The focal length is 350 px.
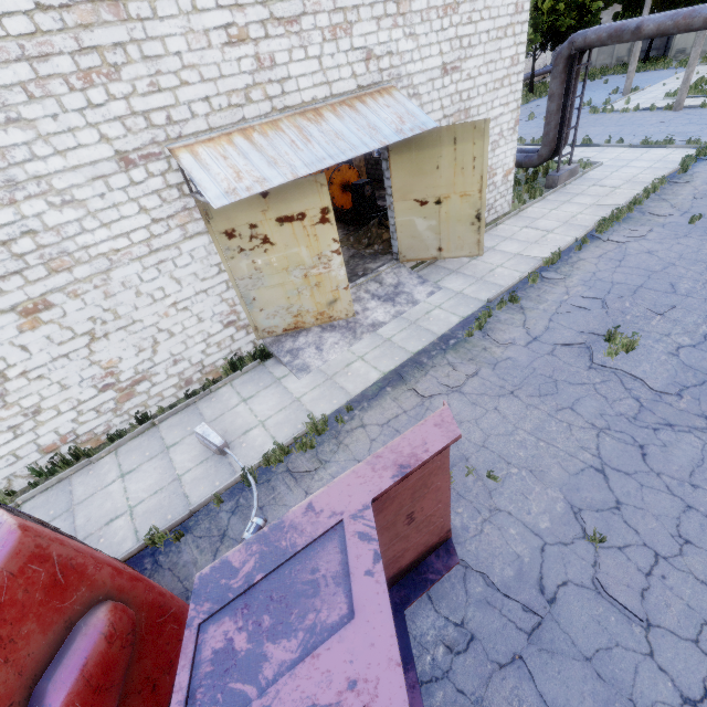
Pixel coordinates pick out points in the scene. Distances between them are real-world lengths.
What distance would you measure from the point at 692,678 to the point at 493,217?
14.2m

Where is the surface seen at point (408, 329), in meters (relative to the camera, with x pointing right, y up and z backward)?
(1.54, 0.67, -9.95)

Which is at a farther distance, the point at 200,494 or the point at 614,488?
the point at 200,494

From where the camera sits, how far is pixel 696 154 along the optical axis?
624 inches

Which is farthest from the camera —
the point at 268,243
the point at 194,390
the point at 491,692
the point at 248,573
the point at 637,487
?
the point at 194,390

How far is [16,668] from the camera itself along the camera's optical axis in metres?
3.02

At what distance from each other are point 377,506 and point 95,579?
3148 mm

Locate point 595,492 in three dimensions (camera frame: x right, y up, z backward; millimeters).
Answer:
(3923, -2243, -5719)

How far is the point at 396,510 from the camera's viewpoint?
13.2ft

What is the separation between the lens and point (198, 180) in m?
6.76

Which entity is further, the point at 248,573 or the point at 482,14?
the point at 482,14

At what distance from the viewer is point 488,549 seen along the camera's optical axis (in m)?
5.33

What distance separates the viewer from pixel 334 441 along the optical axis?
7.38 metres

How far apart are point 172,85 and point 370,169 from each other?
49.8 feet

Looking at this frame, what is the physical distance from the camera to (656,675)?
4.07 meters

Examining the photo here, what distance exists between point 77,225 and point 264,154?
3.86m

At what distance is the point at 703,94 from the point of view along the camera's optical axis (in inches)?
932

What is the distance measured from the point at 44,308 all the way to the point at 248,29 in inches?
270

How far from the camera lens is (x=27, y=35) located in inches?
214

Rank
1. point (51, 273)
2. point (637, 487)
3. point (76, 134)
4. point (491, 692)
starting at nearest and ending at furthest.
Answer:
point (491, 692) < point (637, 487) < point (76, 134) < point (51, 273)

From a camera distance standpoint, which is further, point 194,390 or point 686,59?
point 686,59

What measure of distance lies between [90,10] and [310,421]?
7985mm

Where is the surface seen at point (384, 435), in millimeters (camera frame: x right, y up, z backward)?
(652, -1705, -7324)
